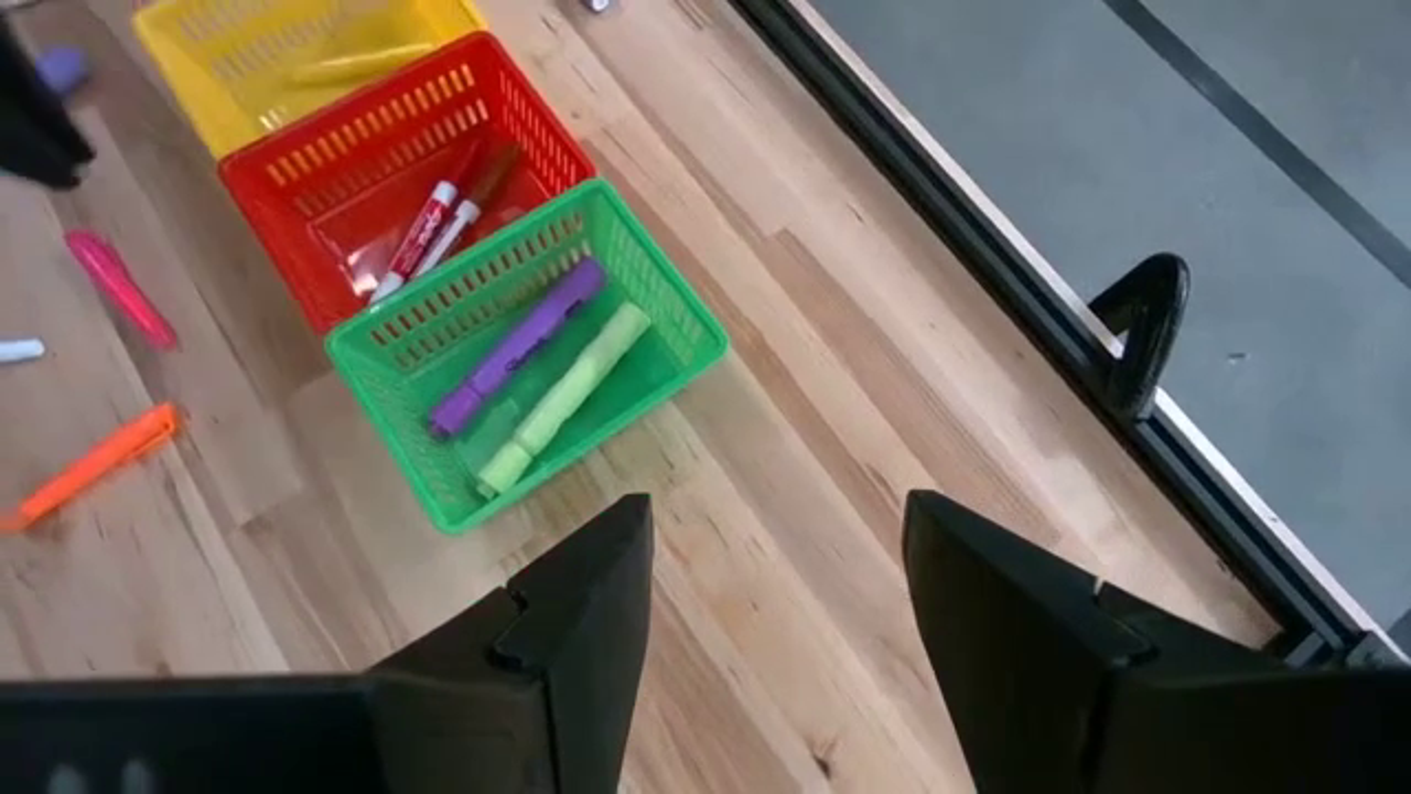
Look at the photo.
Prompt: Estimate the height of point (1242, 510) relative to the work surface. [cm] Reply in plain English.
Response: It's 1.7 centimeters up.

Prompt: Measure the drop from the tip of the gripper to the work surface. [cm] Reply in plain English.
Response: The drop is 25.4 centimeters.

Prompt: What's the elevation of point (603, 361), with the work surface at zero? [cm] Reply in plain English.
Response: Its height is 1.7 centimeters.

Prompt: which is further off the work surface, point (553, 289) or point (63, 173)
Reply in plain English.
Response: Point (63, 173) is higher.

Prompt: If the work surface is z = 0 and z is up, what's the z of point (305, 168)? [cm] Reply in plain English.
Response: It's 3.6 centimeters up.

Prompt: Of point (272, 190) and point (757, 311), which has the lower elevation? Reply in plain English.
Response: It's point (757, 311).

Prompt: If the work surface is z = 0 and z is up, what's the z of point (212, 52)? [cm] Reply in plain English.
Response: It's 2.7 centimeters up.

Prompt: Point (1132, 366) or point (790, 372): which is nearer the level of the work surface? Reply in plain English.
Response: Point (790, 372) is lower.

